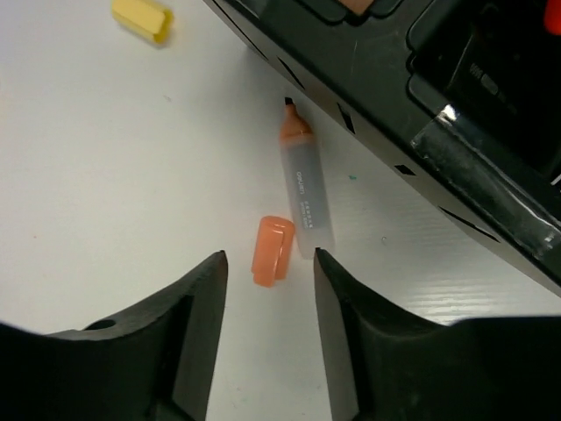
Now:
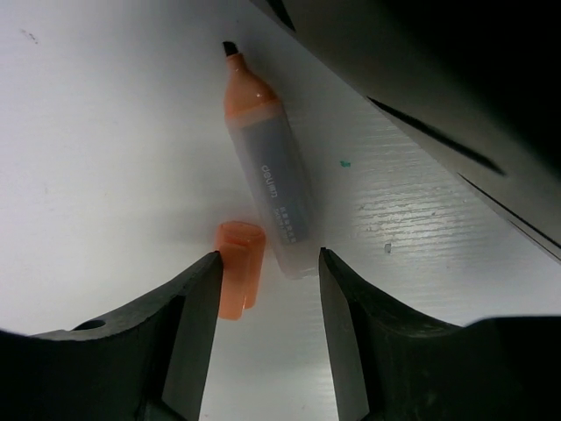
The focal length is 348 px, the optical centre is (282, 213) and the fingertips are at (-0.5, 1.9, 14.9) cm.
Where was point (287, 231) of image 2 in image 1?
[307, 219]
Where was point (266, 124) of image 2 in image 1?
[302, 147]
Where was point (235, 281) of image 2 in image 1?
[269, 257]
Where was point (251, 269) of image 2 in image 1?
[282, 249]
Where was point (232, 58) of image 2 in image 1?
[288, 106]
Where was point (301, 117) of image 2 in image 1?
[326, 146]
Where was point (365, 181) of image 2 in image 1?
[365, 189]
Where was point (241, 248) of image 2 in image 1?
[275, 229]
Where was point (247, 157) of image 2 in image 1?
[288, 167]
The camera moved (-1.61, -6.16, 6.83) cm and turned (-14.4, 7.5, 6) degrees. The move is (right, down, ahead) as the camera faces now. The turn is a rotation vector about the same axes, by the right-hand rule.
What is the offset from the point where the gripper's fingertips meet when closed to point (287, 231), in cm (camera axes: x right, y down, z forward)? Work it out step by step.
In image 1: (307, 219)
Lens distortion: small
With the camera's turn undone = (307, 219) rotated by (14.4, -7.5, -6) degrees = (257, 130)
Parallax in y = 130 − 231 = -101 px
Pixels from centre = 130 − 213 = -83 px
Depth = (focal length × move down − pixels from centre × move ahead) ÷ parallax = (348 × (-6.16) − (-83) × 6.83) ÷ (-101) = (-2143.68 − (-566.89)) ÷ (-101) = -1576.79 ÷ (-101) = 15.6 cm
Right of the camera = (x − centre x) × depth ÷ focal length = (287 − 282) × 15.6 ÷ 348 = 0.2 cm
Down from the camera = (y − centre y) × depth ÷ focal length = (231 − 213) × 15.6 ÷ 348 = 0.8 cm
From the fingertips = (right, down, depth) − fingertips = (0.2, 0.8, 15.6) − (-0.5, 1.9, 14.9) = (0.7, -1.1, 0.7) cm
Would closing now pinch that exact spot? maybe
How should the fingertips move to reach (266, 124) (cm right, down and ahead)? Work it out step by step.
In image 1: (302, 147)
Lens distortion: small
With the camera's turn undone = (302, 147) rotated by (14.4, -7.5, -6) degrees = (243, 50)
Parallax in y = 50 − 124 = -74 px
Pixels from centre = 50 − 213 = -163 px
Depth = (focal length × move down − pixels from centre × move ahead) ÷ parallax = (348 × (-6.16) − (-163) × 6.83) ÷ (-74) = (-2143.68 − (-1113.29)) ÷ (-74) = -1030.39 ÷ (-74) = 13.9 cm
Right of the camera = (x − centre x) × depth ÷ focal length = (266 − 282) × 13.9 ÷ 348 = -0.6 cm
Down from the camera = (y − centre y) × depth ÷ focal length = (124 − 213) × 13.9 ÷ 348 = -3.6 cm
From the fingertips = (right, down, depth) − fingertips = (-0.6, -3.6, 13.9) − (-0.5, 1.9, 14.9) = (-0.1, -5.5, -1.0) cm
Would closing now pinch that exact spot? no
